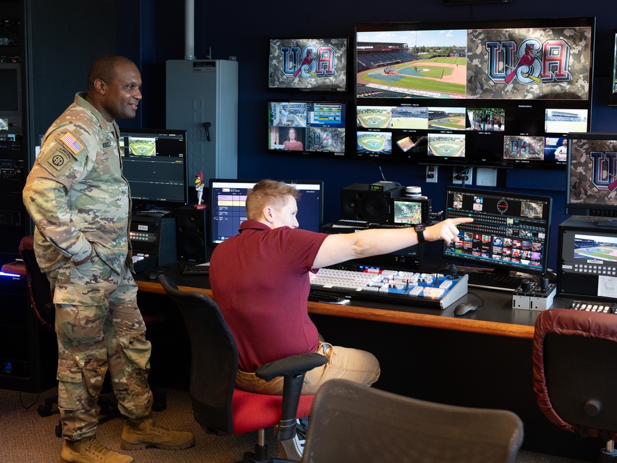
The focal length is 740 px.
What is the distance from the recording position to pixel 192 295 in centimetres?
234

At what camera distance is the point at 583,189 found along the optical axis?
308 centimetres

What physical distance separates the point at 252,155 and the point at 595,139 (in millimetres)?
2966

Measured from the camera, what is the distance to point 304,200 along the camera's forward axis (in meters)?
3.64

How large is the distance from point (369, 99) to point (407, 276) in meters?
2.05

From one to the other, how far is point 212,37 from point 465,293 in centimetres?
325

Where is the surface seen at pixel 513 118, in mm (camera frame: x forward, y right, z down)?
(4651, 1288, -710)

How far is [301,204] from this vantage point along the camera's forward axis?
3645 millimetres

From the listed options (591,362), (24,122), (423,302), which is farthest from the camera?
(24,122)

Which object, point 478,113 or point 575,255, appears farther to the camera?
point 478,113

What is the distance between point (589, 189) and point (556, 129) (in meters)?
1.58

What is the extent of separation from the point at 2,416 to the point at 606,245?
9.54 feet

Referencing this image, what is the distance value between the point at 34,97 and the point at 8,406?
160 centimetres

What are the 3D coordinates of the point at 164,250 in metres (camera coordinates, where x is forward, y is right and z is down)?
(3.80, -0.74, 0.10)

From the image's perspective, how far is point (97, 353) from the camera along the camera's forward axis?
3029 millimetres

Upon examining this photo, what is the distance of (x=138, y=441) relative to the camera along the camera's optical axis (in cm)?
326

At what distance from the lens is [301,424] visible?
2942 mm

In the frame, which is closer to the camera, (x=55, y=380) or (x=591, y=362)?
(x=591, y=362)

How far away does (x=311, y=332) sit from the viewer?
2.65 m

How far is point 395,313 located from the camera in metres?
2.90

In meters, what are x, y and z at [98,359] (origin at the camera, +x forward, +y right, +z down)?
(3.04, -0.86, 0.52)

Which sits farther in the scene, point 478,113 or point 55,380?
point 478,113

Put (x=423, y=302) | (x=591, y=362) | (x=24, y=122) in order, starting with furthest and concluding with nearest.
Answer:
(x=24, y=122)
(x=423, y=302)
(x=591, y=362)
